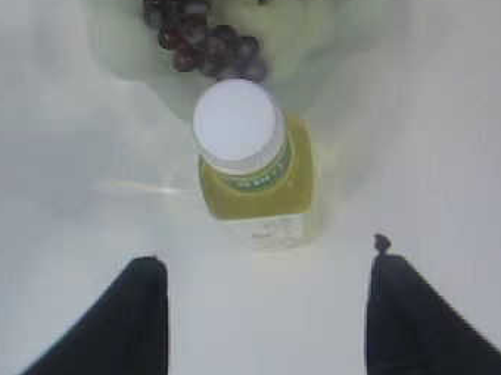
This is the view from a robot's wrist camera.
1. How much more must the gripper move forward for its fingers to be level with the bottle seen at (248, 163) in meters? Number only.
0.190
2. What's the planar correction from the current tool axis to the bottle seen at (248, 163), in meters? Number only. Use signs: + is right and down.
[-0.006, 0.060]
